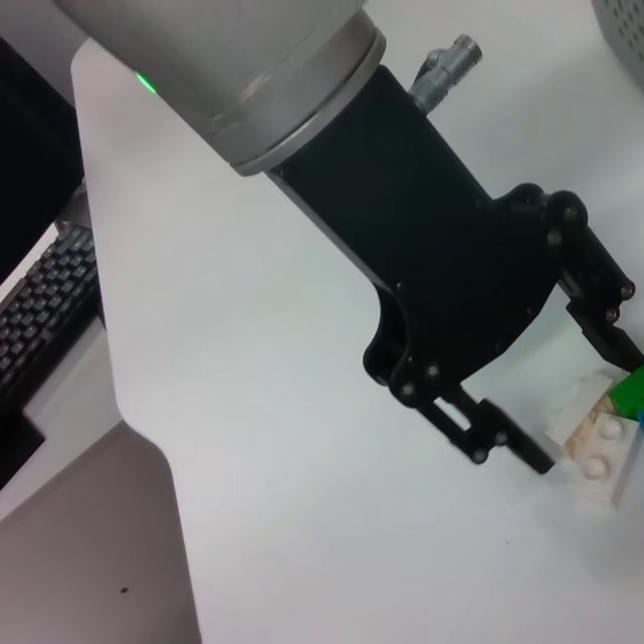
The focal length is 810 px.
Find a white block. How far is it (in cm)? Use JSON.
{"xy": [604, 456], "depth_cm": 29.5}
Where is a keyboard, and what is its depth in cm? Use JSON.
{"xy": [51, 305], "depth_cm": 82.4}
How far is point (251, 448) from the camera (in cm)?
37.5
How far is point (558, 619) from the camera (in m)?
0.277
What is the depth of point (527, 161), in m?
0.394
